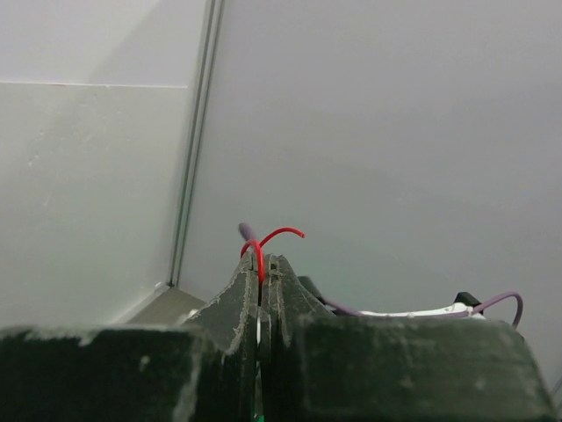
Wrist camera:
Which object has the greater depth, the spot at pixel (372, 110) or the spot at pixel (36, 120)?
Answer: spot at pixel (372, 110)
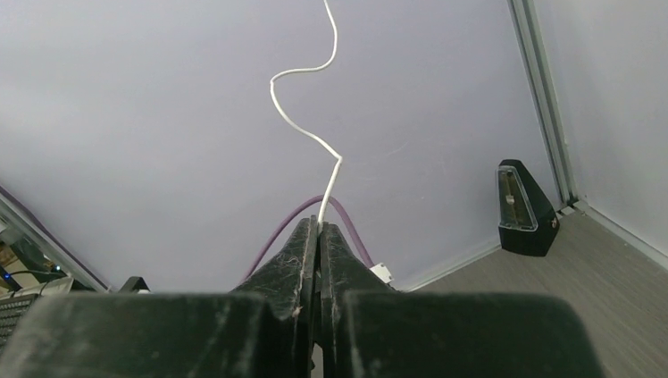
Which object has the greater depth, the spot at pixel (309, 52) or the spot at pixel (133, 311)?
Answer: spot at pixel (309, 52)
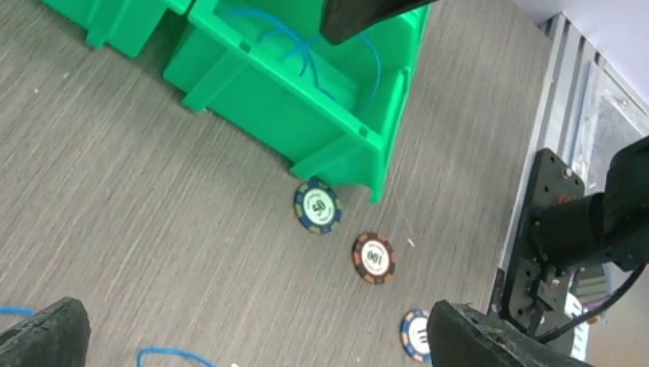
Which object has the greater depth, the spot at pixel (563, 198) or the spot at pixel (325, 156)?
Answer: spot at pixel (563, 198)
